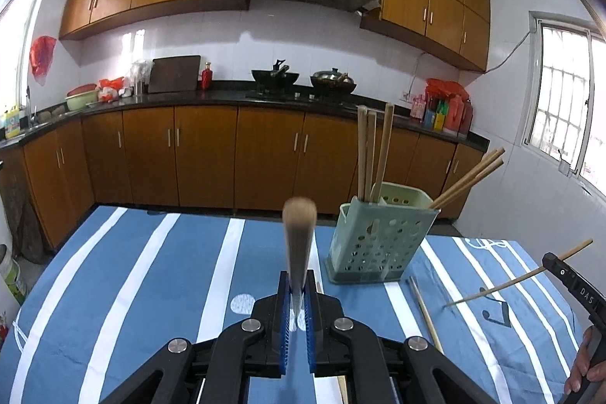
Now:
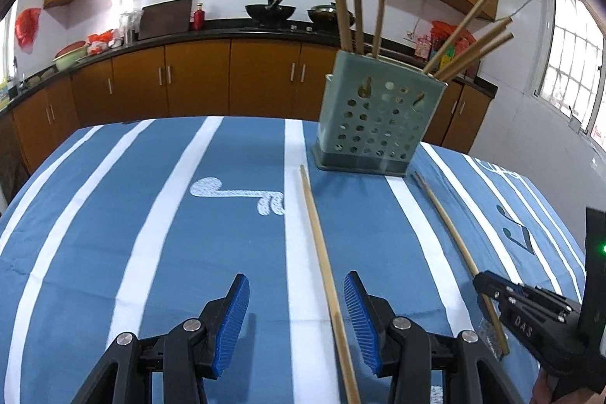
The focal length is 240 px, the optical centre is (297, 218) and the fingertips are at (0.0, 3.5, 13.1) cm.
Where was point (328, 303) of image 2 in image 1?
[341, 393]
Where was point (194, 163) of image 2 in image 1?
[228, 276]
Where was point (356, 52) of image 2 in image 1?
[367, 201]
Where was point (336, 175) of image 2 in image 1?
[345, 288]
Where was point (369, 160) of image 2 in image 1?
[372, 274]
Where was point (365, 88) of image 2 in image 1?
[373, 227]
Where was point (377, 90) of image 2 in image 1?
[381, 227]
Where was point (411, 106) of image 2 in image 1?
[409, 232]
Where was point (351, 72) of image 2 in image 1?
[363, 216]
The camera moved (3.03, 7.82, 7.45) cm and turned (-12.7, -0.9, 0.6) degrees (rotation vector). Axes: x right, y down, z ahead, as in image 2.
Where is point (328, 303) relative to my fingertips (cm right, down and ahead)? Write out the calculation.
Match in image 1: (341, 393)
Lens distortion: too large to triangulate
Estimated depth ~ 16.5 cm
Right of the camera ~ 2.2 cm
Down from the camera ~ 6.2 cm
Offset = (right, down, depth) - fingertips = (2.2, 6.2, 16.5) - (0.0, 3.5, 13.1) = (2.2, 2.7, 3.4) cm
Would the fingertips close on that exact spot? no
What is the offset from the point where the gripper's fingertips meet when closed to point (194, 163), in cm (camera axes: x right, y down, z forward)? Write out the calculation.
Match in image 1: (228, 276)
Lens distortion: too large to triangulate
Estimated depth ~ 26.6 cm
Right of the camera ~ -12.4 cm
Down from the camera ~ -6.6 cm
Offset = (right, down, depth) - fingertips = (-12.4, -6.6, 26.6) - (0.0, 3.5, 13.1) = (-12.4, -10.1, 13.5) cm
Would the fingertips close on that exact spot? no
